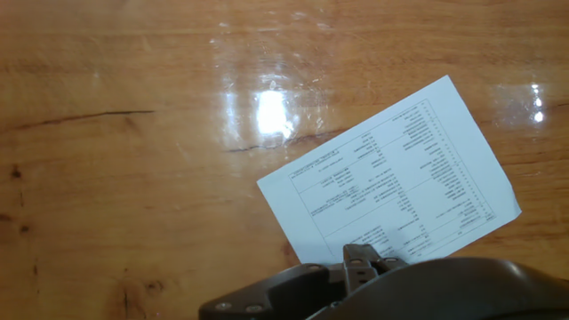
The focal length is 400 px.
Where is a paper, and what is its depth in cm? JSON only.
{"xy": [400, 188], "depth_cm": 54.3}
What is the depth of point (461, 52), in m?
0.551
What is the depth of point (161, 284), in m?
0.530
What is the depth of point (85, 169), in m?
0.532
